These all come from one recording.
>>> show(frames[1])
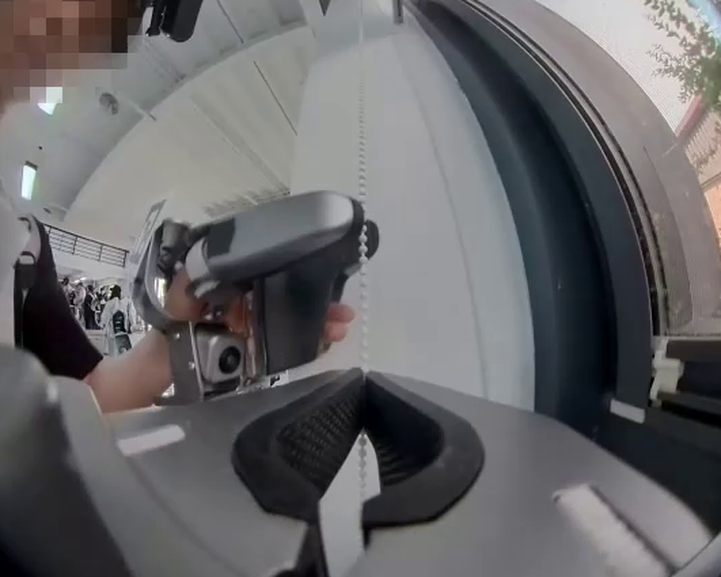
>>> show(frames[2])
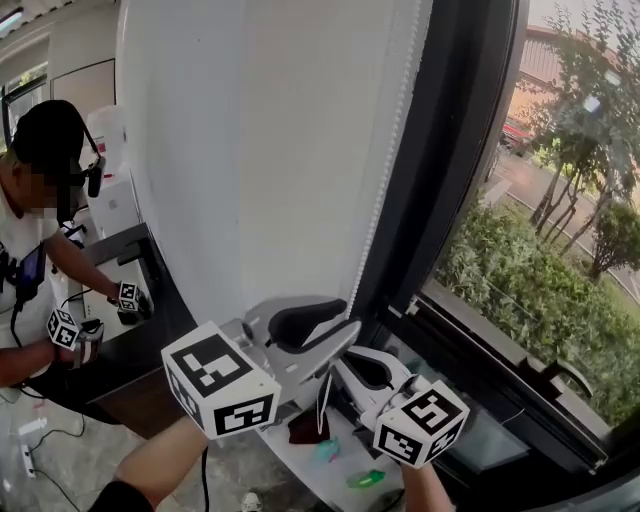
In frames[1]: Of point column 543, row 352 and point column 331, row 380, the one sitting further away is point column 543, row 352.
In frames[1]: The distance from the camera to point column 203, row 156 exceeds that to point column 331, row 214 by 164.1 cm.
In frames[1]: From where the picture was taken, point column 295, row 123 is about 157.1 cm away.
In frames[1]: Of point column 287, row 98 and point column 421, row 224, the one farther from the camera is point column 287, row 98.
